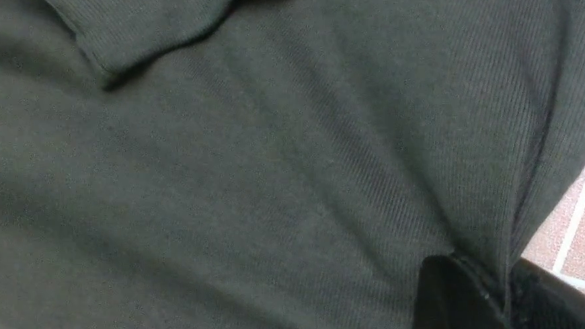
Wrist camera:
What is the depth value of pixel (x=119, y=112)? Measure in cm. about 20.3 centimeters
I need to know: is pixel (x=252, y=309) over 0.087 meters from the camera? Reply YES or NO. YES
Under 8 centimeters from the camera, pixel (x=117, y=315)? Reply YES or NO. NO
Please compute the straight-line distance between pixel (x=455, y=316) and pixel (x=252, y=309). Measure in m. about 0.107 meters
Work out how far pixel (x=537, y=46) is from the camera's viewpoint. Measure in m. about 0.169 meters
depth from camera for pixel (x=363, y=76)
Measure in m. about 0.186 meters
